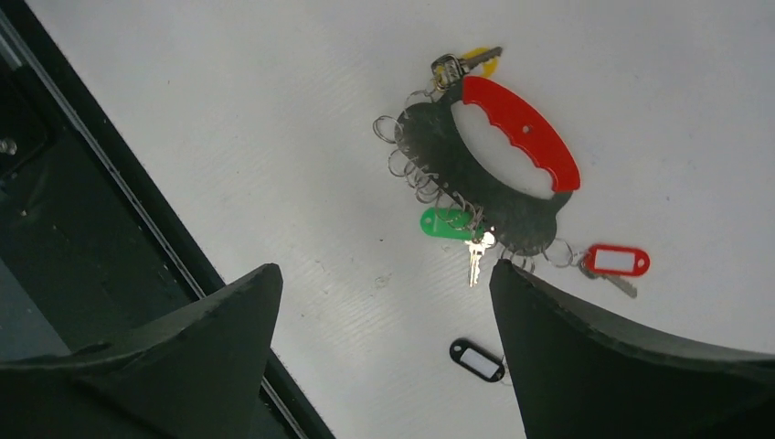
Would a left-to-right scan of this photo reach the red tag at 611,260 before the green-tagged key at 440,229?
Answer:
No
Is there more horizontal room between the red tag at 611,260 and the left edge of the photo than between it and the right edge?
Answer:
Yes
